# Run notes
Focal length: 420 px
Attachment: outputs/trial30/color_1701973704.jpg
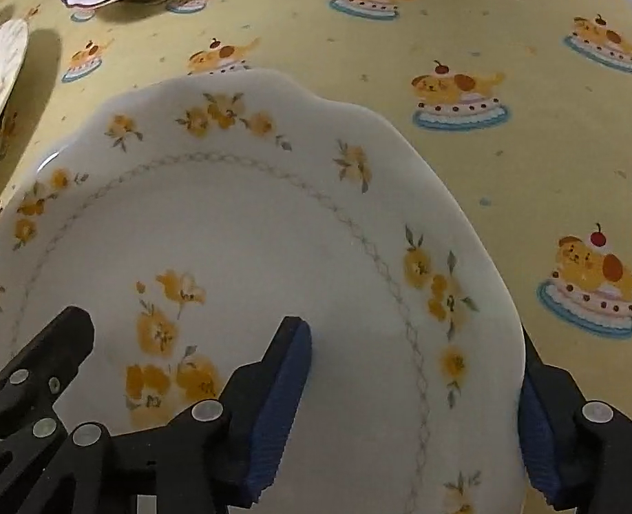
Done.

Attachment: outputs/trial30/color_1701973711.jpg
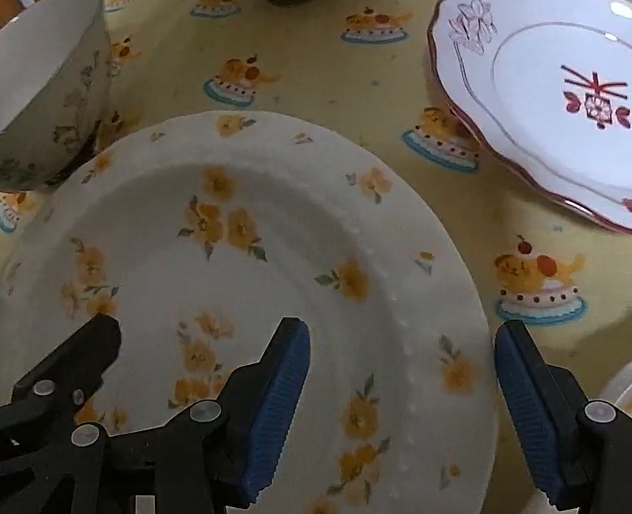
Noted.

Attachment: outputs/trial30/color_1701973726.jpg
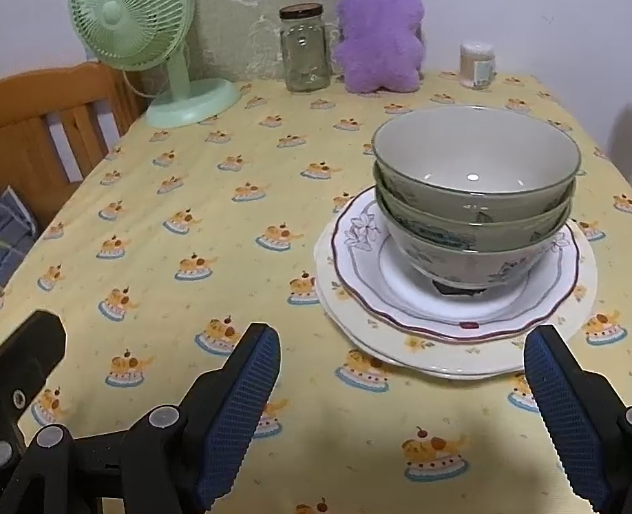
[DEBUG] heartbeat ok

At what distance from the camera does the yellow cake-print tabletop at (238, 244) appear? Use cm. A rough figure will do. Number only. 39
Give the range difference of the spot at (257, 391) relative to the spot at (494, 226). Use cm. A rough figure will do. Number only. -9
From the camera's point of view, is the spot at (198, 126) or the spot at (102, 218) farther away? spot at (198, 126)
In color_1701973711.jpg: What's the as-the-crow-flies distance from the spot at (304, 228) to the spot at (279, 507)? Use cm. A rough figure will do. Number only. 10
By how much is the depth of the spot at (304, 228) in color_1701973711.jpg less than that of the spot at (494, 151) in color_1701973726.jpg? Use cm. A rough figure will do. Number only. 12
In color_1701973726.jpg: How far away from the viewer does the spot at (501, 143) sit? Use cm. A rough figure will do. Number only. 26
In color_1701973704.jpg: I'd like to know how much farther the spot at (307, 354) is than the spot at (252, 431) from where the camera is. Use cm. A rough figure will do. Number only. 4
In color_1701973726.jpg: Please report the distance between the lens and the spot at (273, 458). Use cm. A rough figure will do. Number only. 24
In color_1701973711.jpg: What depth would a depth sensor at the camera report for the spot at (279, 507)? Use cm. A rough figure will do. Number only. 13
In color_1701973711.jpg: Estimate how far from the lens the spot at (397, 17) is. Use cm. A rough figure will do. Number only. 21
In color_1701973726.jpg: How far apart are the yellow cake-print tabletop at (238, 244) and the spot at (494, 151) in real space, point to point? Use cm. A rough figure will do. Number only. 24
